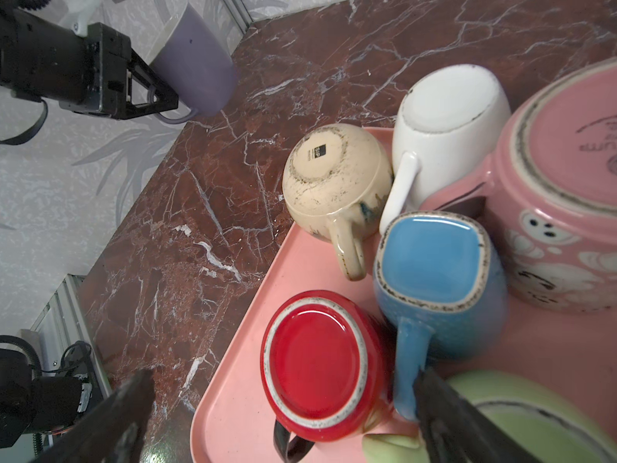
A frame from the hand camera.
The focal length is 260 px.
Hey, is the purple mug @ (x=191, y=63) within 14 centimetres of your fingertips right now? No
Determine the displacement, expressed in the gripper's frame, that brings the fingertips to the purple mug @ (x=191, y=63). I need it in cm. The gripper should go 9.5 centimetres to the left, 11.5 centimetres up and 27.7 centimetres forward.
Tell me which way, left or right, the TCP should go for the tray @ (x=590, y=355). Right, judging by the image.
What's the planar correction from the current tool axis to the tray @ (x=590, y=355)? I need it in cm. To line the gripper up with the tray @ (x=590, y=355) in its own frame, it should move 19.3 centimetres to the right and 4.8 centimetres down.
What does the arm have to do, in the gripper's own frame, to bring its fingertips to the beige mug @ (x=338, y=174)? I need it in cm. Using the gripper's own axes, the move from the fingertips to the beige mug @ (x=338, y=174) is 4.7 centimetres to the right, 3.4 centimetres up and 14.0 centimetres forward.
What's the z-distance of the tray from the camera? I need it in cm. It's 16.1 centimetres away.
